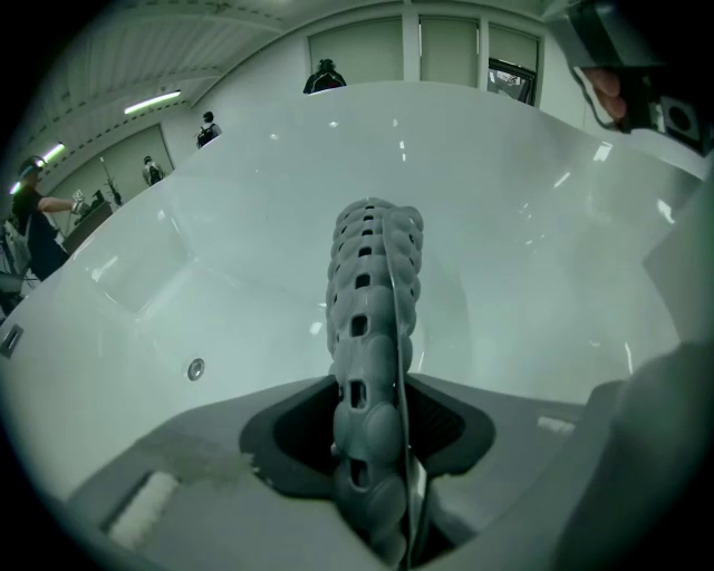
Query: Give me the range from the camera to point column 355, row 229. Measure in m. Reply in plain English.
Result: The depth of point column 355, row 229 is 0.128 m.
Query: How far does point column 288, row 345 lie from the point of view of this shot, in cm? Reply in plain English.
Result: Point column 288, row 345 lies at roughly 39.8 cm from the camera.
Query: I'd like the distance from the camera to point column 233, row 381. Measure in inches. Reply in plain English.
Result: Point column 233, row 381 is at a depth of 13.0 in.
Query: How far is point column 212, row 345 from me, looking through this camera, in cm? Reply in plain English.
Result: In this image, the depth of point column 212, row 345 is roughly 38.6 cm.
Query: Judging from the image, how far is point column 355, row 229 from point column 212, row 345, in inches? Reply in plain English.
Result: In the real scene, point column 355, row 229 and point column 212, row 345 are separated by 21.5 in, point to point.
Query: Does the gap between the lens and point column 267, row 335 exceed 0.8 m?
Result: no
